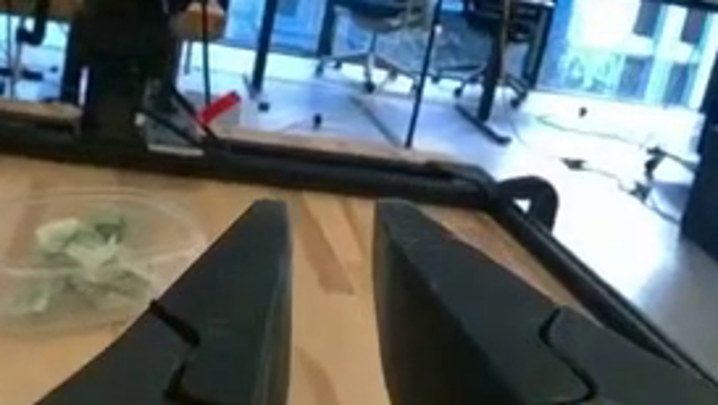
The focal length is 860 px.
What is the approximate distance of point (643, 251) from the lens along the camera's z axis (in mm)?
3705

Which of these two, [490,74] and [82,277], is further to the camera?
[490,74]

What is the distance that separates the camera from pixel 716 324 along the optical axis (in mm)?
3113

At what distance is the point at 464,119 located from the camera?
4.739 m

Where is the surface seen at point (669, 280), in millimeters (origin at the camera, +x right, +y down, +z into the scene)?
(1167, 281, 3438)

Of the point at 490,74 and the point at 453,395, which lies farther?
the point at 490,74

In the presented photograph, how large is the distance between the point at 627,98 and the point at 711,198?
5.028 feet

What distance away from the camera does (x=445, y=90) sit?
4.899 metres

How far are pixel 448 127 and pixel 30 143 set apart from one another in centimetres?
391.2

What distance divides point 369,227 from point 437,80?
163.94 inches

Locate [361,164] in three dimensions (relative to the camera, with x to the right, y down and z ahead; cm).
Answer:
(0.1, -3.9, 85.1)

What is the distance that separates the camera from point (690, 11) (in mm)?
5053

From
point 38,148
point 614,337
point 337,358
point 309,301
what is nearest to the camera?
point 614,337

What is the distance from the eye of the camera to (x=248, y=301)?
0.078 metres

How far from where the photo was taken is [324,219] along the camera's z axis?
740mm

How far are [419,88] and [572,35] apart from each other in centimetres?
112.7

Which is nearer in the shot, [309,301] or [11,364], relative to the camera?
[11,364]

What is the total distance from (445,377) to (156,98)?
2.344ft

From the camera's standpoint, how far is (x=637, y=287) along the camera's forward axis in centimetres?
332.1

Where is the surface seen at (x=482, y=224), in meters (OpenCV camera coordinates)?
(0.112, 0.018, 0.814)

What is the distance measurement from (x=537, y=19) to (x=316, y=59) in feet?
4.040

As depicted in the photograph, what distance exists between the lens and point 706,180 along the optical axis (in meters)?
3.807

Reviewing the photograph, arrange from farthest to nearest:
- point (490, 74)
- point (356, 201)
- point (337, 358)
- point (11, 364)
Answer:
point (490, 74) > point (356, 201) > point (337, 358) > point (11, 364)
